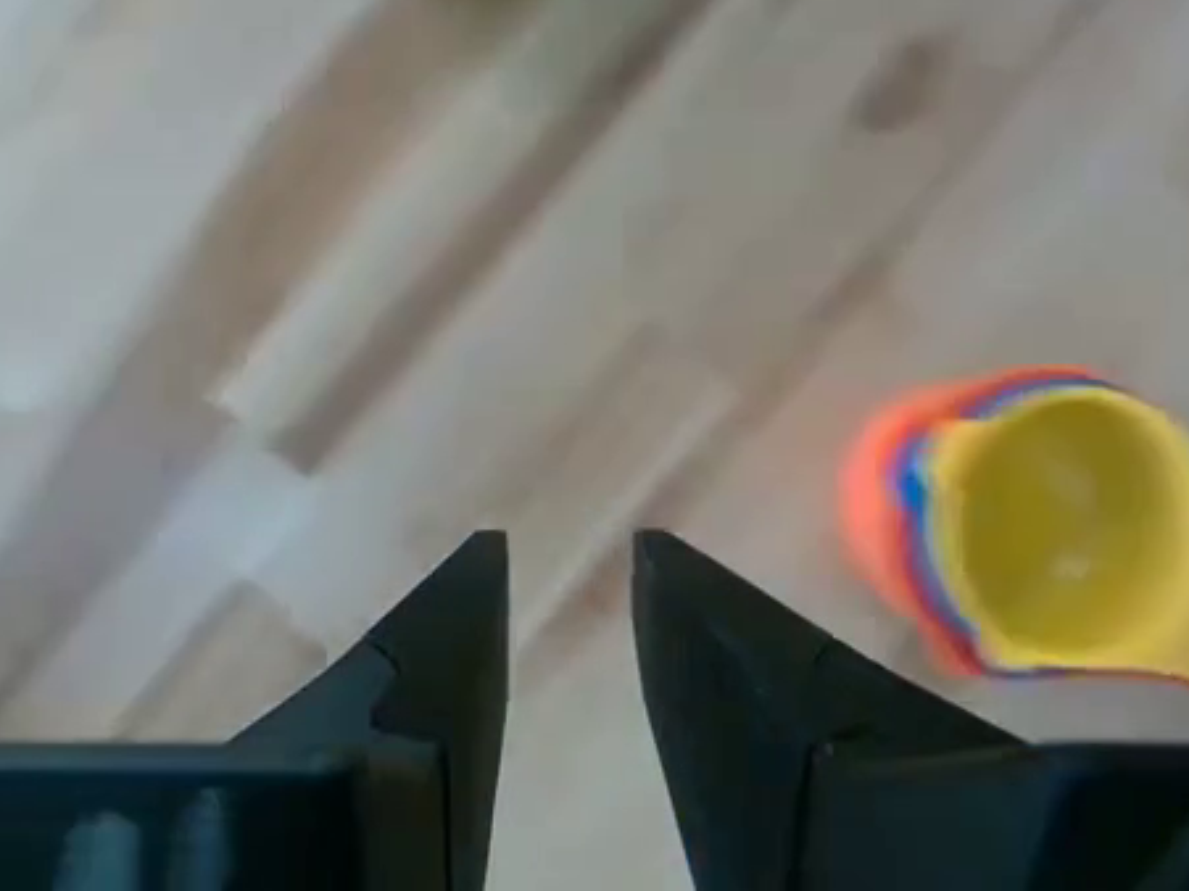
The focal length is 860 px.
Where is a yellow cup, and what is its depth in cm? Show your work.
Position in the image: (1076, 528)
Edge pixels: (1116, 671), (1167, 418)
Size in pixels = √((1167 - 1116)² + (671 - 418)²) = 258 px
True size ≈ 6.7 cm
Depth = focal length · true size / size in pixels = 860 · 6.7 / 258 = 22.3 cm
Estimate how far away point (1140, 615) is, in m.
0.221
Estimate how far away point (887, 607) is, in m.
0.284
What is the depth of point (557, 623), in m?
0.286
